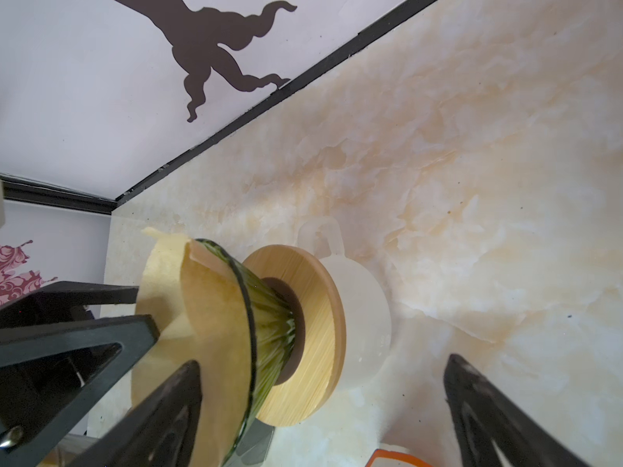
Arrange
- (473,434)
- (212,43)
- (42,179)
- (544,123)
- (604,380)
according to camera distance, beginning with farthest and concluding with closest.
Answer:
(42,179) > (212,43) > (544,123) > (604,380) > (473,434)

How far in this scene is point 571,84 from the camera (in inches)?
6.37

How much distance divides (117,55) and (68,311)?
1.033ft

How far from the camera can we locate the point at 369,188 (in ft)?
0.81

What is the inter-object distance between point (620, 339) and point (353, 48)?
324 mm

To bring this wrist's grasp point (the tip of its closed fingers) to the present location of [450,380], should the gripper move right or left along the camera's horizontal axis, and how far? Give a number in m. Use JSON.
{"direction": "right", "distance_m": 0.046}

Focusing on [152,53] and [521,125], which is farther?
[152,53]

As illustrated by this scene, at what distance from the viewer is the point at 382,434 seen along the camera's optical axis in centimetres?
21.5

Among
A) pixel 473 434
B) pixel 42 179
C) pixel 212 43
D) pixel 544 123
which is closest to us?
pixel 473 434

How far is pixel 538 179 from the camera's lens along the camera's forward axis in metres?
0.17

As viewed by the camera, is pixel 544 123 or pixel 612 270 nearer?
pixel 612 270

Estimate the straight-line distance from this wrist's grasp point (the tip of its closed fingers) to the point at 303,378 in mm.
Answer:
61

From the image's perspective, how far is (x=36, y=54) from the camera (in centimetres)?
32.9

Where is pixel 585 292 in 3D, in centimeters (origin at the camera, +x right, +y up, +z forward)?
(16.3, -3.3, 15.0)

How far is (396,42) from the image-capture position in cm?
24.5

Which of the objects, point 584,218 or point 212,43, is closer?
point 584,218

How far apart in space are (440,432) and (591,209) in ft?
0.56

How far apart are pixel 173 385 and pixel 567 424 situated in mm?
210

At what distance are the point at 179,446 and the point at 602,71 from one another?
282 millimetres

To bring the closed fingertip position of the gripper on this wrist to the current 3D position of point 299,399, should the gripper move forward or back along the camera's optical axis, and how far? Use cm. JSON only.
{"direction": "forward", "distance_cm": 5.4}

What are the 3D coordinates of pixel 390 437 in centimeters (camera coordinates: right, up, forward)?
(6.3, -15.0, 21.1)

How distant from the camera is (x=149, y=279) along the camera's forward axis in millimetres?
142

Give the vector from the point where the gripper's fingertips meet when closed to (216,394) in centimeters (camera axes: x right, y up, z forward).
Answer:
(-3.9, -1.2, 0.9)

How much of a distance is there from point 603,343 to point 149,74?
51.8cm

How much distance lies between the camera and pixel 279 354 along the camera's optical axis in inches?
5.49

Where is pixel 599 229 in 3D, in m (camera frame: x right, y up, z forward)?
(0.171, 0.003, 0.148)

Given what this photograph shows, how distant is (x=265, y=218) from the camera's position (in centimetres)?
33.1
